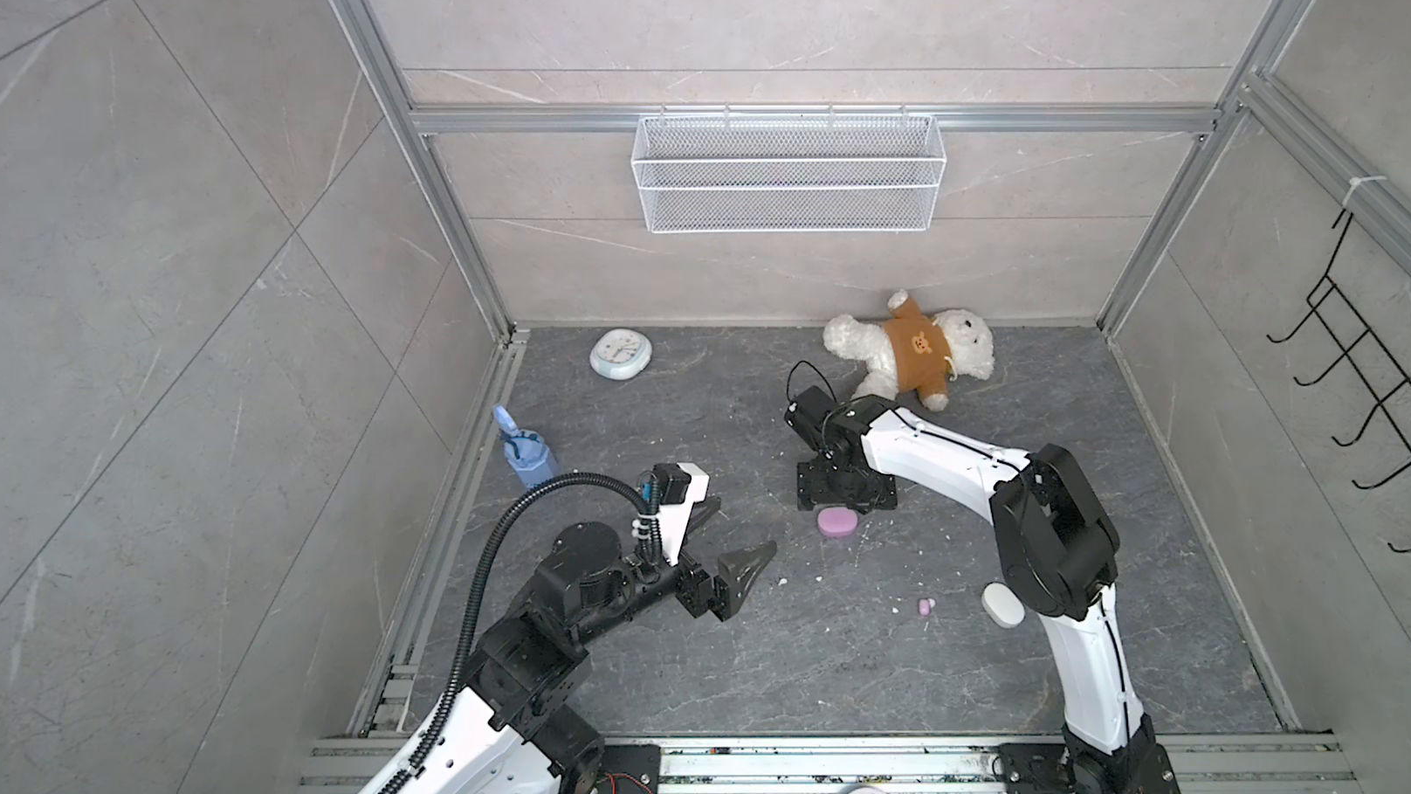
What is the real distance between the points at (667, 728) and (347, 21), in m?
0.983
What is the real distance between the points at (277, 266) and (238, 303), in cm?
6.8
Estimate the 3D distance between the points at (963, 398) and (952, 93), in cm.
49.4
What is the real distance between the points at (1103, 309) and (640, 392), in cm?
90.7
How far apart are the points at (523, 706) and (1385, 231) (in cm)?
96.0
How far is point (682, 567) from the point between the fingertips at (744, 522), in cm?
10.9
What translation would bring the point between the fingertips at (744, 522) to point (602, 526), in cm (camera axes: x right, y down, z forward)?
-11.6, -2.9, -14.2
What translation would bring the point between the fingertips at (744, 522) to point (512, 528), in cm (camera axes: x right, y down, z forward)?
-17.0, -4.0, -20.0
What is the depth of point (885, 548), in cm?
94.5
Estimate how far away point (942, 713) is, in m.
0.800
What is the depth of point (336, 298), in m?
0.814
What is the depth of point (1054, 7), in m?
0.836
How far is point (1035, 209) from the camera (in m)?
1.080
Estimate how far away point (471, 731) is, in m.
0.486
